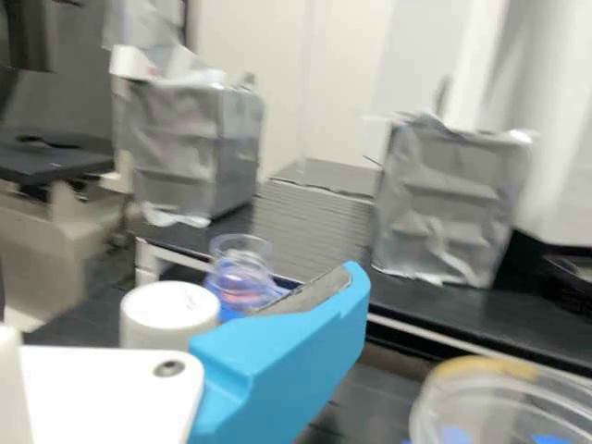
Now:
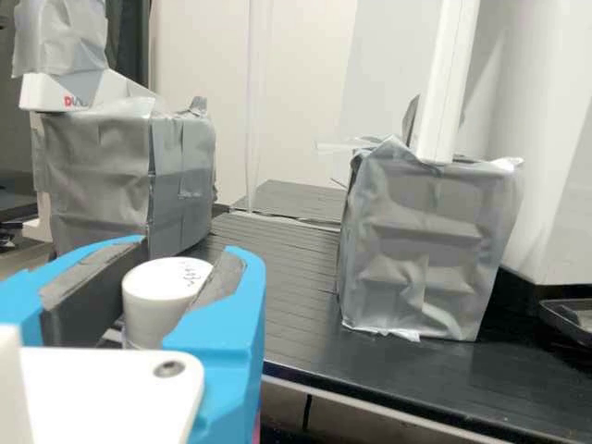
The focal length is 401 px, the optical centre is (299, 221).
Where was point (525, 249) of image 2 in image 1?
[537, 213]
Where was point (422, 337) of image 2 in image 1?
[443, 282]
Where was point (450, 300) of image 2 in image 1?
[468, 251]
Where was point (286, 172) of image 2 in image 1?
[314, 151]
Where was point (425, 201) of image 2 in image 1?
[451, 164]
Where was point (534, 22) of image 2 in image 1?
[557, 14]
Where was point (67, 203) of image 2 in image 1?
[145, 158]
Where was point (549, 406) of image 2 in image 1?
[545, 334]
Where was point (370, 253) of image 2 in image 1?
[401, 208]
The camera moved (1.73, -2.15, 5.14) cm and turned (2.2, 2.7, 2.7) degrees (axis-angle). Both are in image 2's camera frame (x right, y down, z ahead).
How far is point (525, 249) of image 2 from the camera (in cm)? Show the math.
In image 1: (537, 213)
Lens distortion: small
Without the rotation = (537, 213) rotated by (-2.2, -2.7, -2.7) degrees = (512, 218)
Shift in y = 218 - 249 = -31 px
Pixels from centre = 218 - 221 = -3 px
Depth = (focal length * move down - pixels from centre * move ahead) / shift = (401 * (-2.15) - (-3) * 5.14) / (-31) = (-862.15 - (-15.42)) / (-31) = -846.73 / (-31) = 27.3 cm
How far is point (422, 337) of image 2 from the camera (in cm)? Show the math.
In image 1: (443, 282)
Lens distortion: small
Without the rotation = (443, 282) rotated by (-2.2, -2.7, -2.7) degrees = (426, 290)
Shift in y = 290 - 337 = -47 px
Pixels from centre = 290 - 221 = 69 px
Depth = (focal length * move down - pixels from centre * move ahead) / shift = (401 * (-2.15) - 69 * 5.14) / (-47) = (-862.15 - 354.66) / (-47) = -1216.81 / (-47) = 25.9 cm
